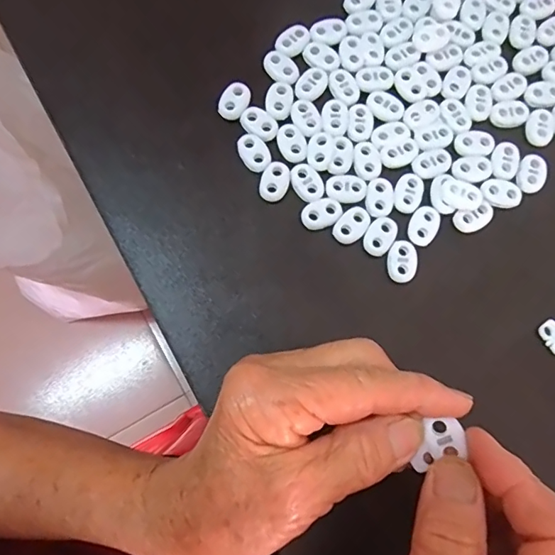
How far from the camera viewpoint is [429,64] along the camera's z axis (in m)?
0.30

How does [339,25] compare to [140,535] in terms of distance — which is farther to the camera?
[339,25]

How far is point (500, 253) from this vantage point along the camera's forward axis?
0.905 feet

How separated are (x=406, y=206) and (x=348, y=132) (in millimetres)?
54

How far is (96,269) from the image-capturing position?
1.641 ft

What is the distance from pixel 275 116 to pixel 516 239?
0.15 m

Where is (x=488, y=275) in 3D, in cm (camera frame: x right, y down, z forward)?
(11.5, -0.1, 27.4)

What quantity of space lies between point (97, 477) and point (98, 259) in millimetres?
305

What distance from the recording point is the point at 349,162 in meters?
0.28

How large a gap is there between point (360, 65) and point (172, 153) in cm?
12.1

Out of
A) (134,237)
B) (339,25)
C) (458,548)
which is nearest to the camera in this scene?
(458,548)

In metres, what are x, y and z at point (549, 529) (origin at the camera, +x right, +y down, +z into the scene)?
(0.088, 0.081, 0.162)

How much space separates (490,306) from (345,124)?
128mm

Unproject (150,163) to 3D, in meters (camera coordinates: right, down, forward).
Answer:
(-0.069, -0.062, 0.273)

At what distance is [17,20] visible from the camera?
1.097ft

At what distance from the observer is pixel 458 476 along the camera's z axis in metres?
0.18

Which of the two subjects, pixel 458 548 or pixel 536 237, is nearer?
pixel 458 548

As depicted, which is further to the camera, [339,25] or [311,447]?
[339,25]

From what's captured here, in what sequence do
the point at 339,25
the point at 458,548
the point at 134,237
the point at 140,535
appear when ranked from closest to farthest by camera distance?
the point at 458,548, the point at 140,535, the point at 134,237, the point at 339,25

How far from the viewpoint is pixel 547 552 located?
159 mm

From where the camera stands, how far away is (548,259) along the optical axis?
10.84 inches

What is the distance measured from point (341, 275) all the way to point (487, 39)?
17.2 cm

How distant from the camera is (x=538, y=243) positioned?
0.908 feet
